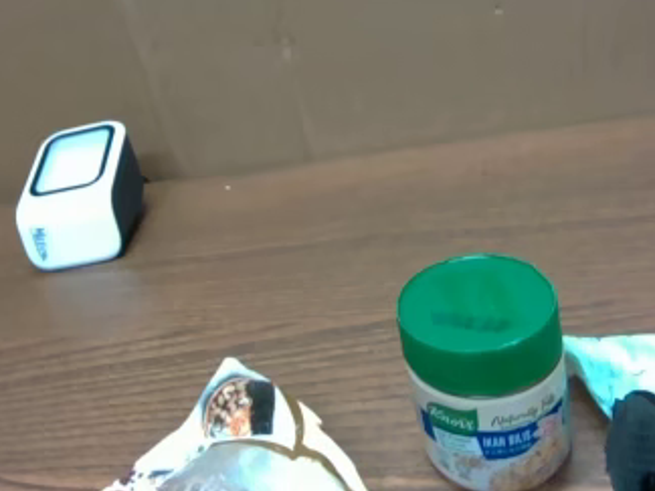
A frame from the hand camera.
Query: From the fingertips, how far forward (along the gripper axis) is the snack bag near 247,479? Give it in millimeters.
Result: 134 millimeters
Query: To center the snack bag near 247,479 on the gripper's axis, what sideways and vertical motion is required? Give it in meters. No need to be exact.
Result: Left: 0.02 meters, then down: 0.17 meters
